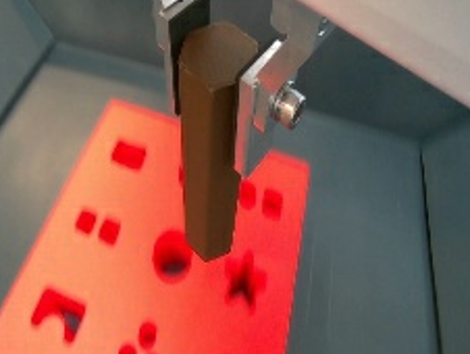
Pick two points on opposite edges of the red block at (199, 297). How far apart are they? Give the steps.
Actual size ~ 23.0 cm
Endpoints: (35, 244), (288, 327)
Size in pixels = sqrt((288 - 35)**2 + (327 - 244)**2) = 266 px
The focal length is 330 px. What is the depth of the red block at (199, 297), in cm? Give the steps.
Distance from the camera = focal length * actual size / size in pixels = 330 * 23.0 / 266 = 28.5 cm
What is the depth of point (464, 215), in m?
0.328
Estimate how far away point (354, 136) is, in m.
0.426
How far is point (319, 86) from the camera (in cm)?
41.9
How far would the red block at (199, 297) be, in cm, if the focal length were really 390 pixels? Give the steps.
Distance from the camera = focal length * actual size / size in pixels = 390 * 23.0 / 266 = 33.7 cm
